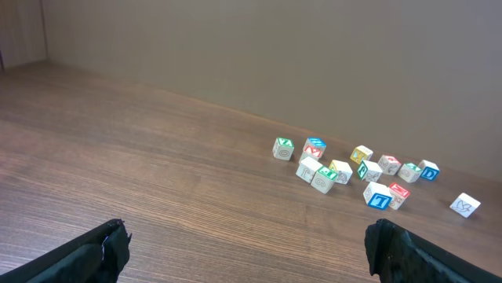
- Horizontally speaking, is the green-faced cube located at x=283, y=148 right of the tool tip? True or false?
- True.
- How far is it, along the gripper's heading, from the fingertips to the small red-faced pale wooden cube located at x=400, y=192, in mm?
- 270 millimeters from the fingertips.
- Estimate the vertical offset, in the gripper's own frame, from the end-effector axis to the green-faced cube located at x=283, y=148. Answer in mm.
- The gripper should go 144 millimeters down.
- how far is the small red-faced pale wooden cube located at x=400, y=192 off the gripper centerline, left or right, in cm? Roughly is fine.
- That's 25 centimeters right.
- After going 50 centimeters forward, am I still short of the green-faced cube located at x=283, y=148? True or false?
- False.
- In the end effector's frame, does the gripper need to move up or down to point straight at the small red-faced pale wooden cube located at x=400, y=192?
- You'd move down.
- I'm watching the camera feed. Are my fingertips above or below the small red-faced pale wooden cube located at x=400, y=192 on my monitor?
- In the image, the fingertips are below the small red-faced pale wooden cube located at x=400, y=192.
